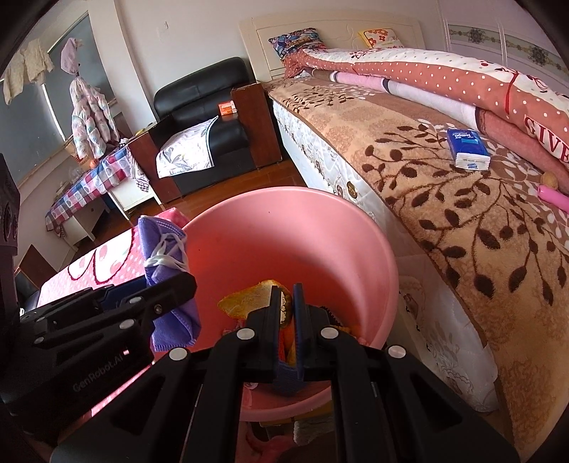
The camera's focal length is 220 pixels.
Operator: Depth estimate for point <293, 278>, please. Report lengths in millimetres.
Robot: 317 millimetres
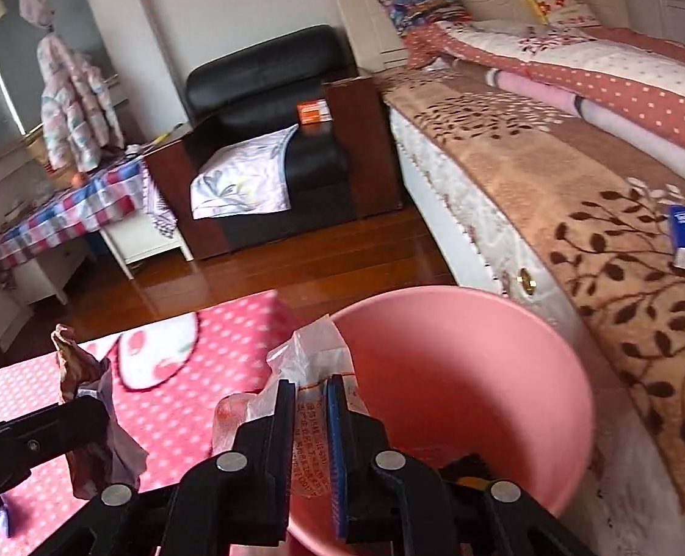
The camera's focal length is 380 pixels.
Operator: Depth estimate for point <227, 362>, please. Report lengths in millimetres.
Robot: 335 millimetres
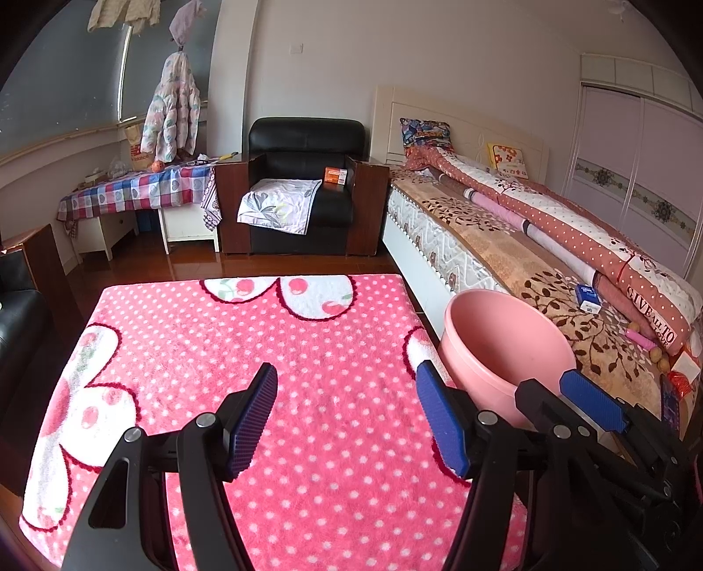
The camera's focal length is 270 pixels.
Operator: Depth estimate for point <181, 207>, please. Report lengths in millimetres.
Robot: 1294 millimetres
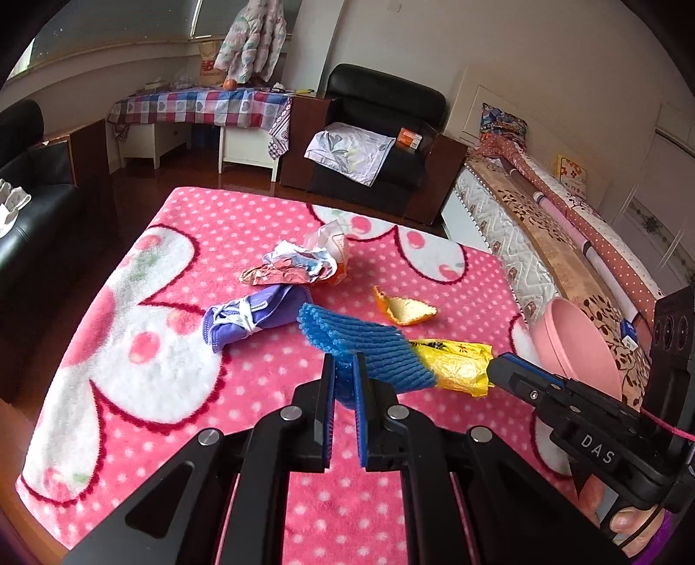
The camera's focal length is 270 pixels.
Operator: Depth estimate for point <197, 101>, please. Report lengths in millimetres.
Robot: 1017 millimetres
